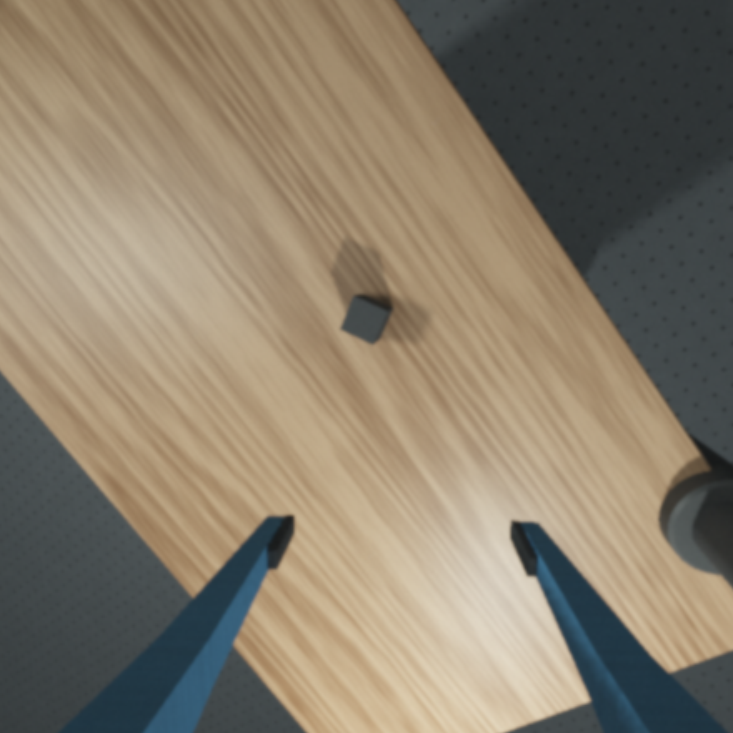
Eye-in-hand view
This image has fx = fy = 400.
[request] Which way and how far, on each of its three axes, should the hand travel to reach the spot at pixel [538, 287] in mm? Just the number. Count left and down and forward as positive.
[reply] [-111, -71, 241]
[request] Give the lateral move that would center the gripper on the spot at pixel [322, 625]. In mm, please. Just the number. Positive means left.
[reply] 90
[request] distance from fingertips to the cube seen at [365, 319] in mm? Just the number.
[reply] 238
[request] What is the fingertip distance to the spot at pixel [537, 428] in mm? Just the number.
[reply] 281
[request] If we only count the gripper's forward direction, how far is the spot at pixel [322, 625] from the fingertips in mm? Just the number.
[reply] 296
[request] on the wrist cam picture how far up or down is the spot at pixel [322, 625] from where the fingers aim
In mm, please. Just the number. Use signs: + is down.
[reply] 299
